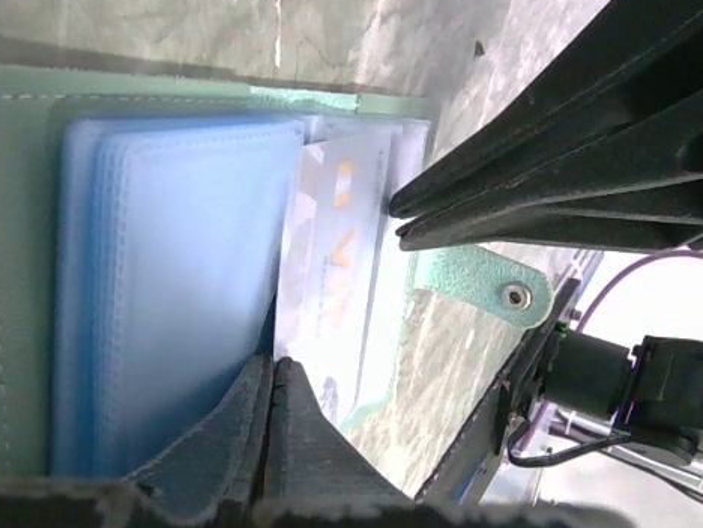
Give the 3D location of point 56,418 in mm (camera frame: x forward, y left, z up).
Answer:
(97, 46, -24)

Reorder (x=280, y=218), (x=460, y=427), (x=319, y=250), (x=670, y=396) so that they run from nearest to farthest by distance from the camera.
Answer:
(x=280, y=218), (x=319, y=250), (x=460, y=427), (x=670, y=396)

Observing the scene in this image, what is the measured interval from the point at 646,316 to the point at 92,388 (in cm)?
79.6

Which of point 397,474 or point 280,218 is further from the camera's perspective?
point 397,474

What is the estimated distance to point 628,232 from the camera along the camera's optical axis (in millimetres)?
190

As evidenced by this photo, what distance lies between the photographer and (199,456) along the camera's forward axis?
8.6cm

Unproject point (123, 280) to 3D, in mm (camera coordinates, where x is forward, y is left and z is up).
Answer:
(96, 34, -3)

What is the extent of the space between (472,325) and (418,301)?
94 mm

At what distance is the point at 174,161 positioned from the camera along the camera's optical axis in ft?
0.33

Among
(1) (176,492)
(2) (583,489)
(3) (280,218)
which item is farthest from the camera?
(2) (583,489)

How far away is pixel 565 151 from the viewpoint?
157 mm

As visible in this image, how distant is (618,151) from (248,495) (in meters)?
0.11

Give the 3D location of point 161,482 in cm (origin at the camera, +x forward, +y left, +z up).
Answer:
(7.6, 2.3, -2.7)

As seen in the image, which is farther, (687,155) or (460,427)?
(460,427)

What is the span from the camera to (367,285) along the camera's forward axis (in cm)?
18.5

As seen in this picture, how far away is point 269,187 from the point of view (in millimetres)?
126

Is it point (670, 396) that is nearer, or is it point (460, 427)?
point (460, 427)

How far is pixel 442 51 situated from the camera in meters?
0.20

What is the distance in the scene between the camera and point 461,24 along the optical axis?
0.21m

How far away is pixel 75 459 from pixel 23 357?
20 millimetres

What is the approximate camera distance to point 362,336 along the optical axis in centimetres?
19.2

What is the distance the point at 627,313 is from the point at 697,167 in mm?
719
